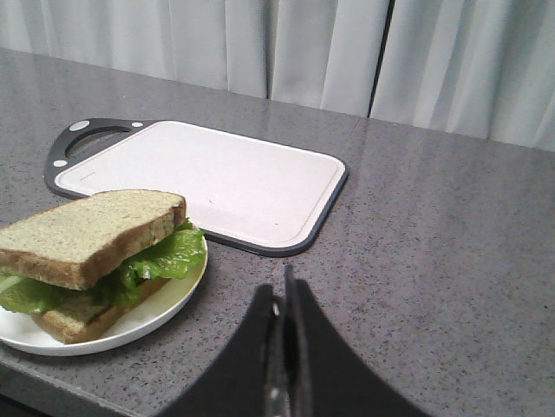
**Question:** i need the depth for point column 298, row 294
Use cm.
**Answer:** Approximately 10.3 cm.

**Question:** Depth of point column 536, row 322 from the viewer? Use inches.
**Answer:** Approximately 14.3 in.

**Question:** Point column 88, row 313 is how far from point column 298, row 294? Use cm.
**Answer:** Approximately 25.4 cm.

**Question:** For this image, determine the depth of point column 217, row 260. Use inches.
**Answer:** Approximately 15.8 in.

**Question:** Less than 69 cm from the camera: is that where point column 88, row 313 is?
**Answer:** Yes.

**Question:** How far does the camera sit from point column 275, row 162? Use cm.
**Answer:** Approximately 57.8 cm.

